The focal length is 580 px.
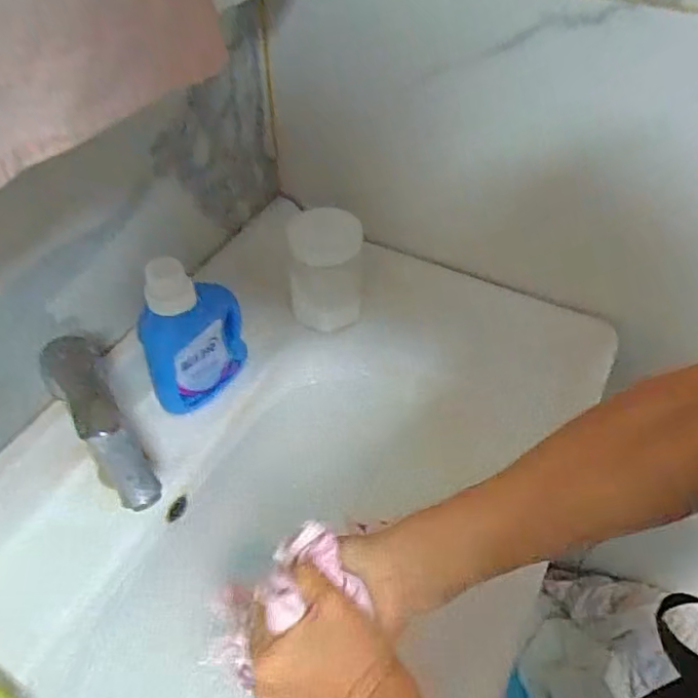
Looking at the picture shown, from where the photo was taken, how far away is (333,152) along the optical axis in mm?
763

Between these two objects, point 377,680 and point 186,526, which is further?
point 186,526

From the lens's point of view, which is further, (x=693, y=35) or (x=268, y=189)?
(x=268, y=189)

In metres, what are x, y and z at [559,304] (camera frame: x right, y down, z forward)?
(0.256, -0.054, 0.707)

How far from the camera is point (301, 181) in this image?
0.78 meters

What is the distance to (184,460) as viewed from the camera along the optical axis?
0.65m

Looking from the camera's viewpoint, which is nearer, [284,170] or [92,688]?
[92,688]

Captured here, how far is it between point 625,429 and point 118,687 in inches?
19.19

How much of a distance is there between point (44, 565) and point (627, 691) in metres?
0.96

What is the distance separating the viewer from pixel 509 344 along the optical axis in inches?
27.78

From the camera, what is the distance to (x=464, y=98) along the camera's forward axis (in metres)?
0.61

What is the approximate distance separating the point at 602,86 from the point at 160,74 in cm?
42.0

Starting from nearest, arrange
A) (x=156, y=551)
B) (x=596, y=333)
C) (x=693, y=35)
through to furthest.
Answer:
(x=693, y=35)
(x=156, y=551)
(x=596, y=333)

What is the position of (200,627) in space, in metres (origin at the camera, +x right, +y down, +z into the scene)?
(-0.149, 0.281, 0.586)

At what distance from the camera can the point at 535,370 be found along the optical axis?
0.69 meters

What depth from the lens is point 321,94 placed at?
726mm

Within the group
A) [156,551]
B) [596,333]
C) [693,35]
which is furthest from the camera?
[596,333]

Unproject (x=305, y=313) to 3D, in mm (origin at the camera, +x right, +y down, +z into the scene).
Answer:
(-54, -44, 723)

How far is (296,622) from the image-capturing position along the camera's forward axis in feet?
1.23

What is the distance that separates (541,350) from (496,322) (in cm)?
6.5

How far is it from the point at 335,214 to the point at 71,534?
0.44 meters

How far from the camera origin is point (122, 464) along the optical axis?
46.1cm

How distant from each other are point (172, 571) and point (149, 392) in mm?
189
